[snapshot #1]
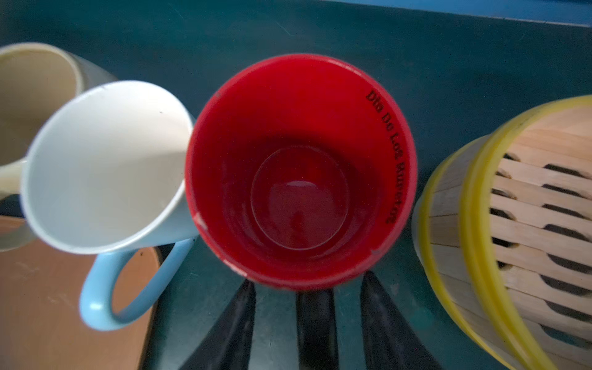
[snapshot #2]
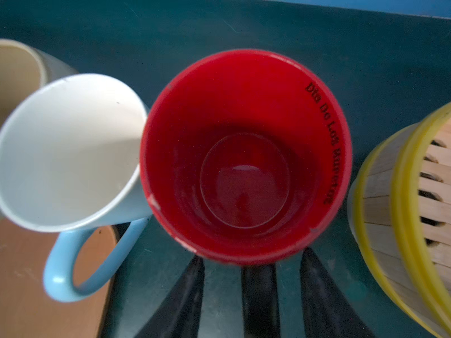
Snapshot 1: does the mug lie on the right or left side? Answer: left
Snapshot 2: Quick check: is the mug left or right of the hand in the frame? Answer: left
